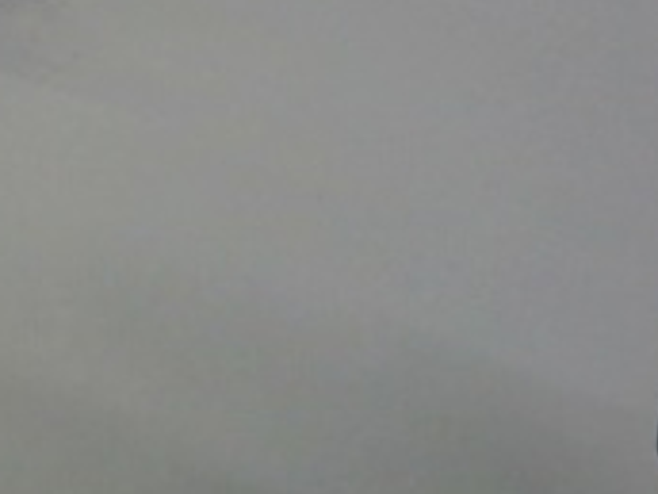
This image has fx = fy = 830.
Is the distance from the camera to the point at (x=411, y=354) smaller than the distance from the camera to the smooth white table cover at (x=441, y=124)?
yes
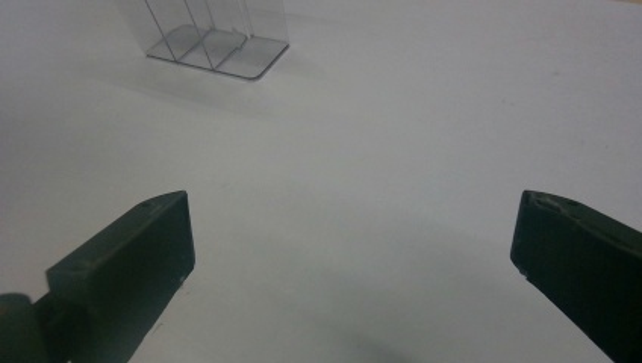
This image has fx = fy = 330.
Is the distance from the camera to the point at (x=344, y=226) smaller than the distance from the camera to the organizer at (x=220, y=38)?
yes
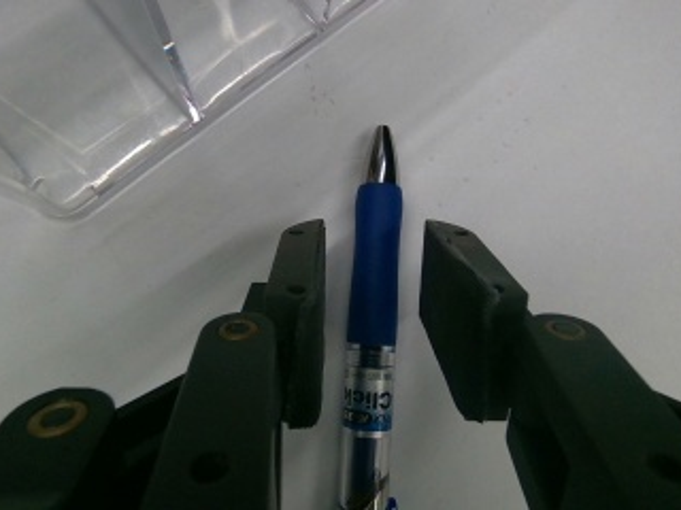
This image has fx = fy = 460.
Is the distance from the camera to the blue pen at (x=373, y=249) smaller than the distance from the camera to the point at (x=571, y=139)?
yes
